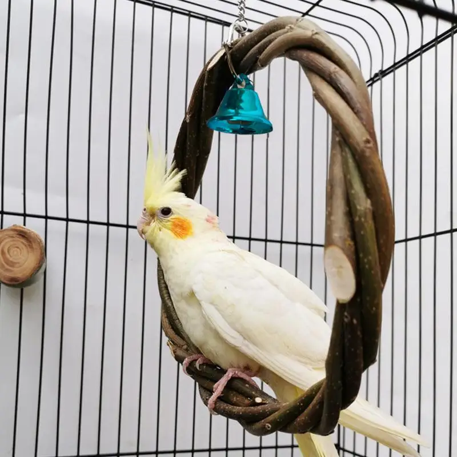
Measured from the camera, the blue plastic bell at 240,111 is 48.5 centimetres away.
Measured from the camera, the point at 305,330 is 53.5 centimetres away.
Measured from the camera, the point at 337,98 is 35.9 centimetres away.
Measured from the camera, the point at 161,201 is 56.7 centimetres away.
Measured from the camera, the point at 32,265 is 71.6 centimetres away.
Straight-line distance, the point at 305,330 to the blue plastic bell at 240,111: 15.4 centimetres.
